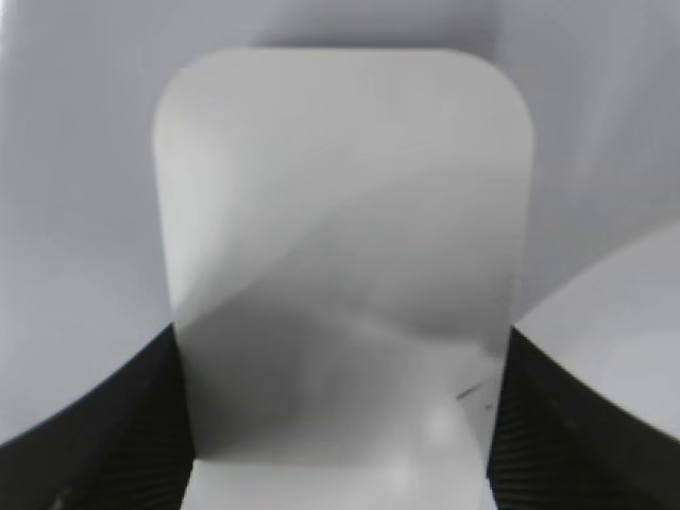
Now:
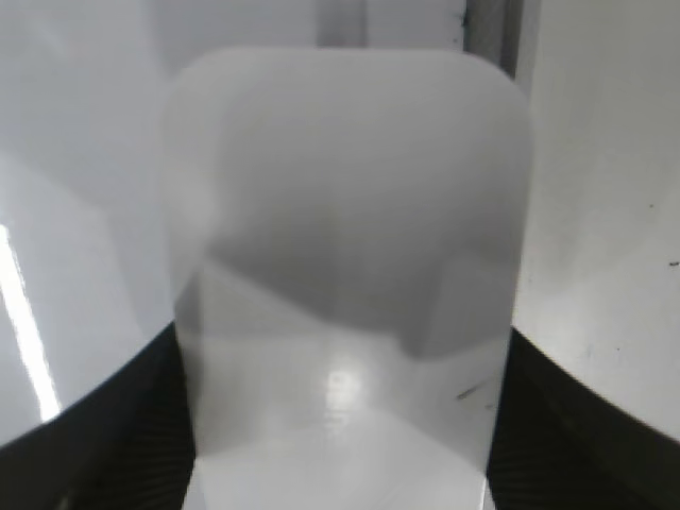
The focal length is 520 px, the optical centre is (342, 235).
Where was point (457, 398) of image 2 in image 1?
moved
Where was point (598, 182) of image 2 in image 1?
out of view
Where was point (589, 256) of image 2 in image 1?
out of view
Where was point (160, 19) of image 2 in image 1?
out of view
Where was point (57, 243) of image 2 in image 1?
out of view
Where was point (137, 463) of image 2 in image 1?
on the gripper
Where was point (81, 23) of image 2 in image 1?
out of view
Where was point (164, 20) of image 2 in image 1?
out of view
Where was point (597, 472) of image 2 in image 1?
on the gripper
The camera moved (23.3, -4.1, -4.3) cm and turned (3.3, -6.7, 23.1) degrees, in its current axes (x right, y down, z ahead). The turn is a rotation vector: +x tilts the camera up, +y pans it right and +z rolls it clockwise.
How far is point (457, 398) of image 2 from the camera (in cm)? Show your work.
Match in image 1: it moved, so can't triangulate
Depth by eye ≈ 9.9 cm
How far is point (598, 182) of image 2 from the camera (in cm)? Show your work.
Match in image 1: out of view, so can't triangulate
Depth by eye ≈ 15.1 cm
